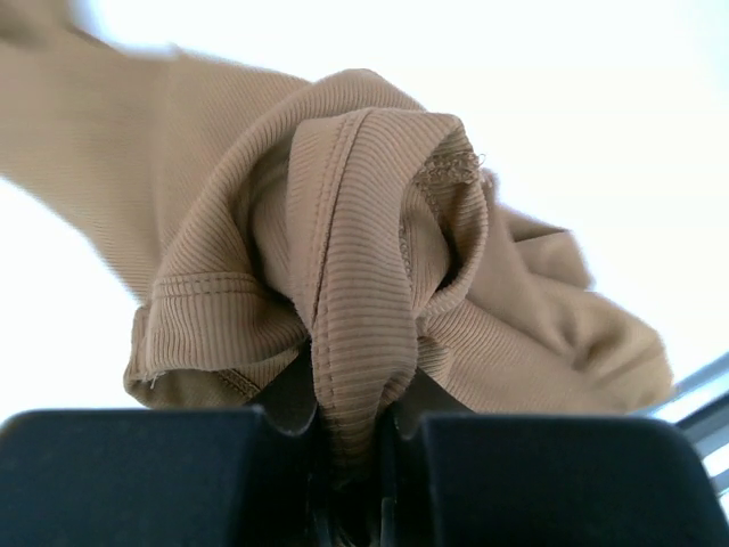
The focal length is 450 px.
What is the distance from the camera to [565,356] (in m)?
0.190

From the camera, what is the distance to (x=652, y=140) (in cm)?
20.4

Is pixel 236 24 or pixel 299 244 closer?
pixel 299 244

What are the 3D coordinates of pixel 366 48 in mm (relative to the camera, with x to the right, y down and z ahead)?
(0, -102, 196)

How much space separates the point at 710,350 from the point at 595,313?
0.211 feet

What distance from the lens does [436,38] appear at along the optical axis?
198 millimetres

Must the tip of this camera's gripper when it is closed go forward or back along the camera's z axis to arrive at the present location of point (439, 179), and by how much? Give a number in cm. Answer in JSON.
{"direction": "back", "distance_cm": 1.9}

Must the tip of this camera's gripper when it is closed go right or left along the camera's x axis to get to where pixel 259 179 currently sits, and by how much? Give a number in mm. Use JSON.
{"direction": "left", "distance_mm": 28}

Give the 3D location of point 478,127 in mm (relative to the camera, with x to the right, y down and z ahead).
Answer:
(51, -68, 199)

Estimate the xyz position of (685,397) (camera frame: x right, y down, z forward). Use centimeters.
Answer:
(14.7, 5.5, 20.2)

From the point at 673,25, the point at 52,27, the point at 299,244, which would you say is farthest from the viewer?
the point at 673,25

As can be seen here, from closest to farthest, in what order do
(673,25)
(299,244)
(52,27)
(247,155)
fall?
(299,244) → (247,155) → (52,27) → (673,25)

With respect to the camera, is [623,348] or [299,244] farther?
[623,348]

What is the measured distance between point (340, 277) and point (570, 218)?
0.151m

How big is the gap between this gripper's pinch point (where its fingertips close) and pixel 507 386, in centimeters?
7.2

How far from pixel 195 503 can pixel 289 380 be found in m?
0.058

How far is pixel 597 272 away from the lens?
201 millimetres

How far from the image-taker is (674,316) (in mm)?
203

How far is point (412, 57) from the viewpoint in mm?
197

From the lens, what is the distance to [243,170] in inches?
4.69

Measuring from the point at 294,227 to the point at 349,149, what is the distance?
22 millimetres

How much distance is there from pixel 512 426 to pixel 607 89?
0.220m

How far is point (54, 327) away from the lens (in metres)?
0.185

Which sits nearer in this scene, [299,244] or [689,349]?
[299,244]

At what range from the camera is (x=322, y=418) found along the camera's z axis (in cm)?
8.0

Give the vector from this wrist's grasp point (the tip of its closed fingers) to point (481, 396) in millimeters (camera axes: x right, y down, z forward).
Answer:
(48, 28, 29)

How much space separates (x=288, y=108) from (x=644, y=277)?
0.175 m
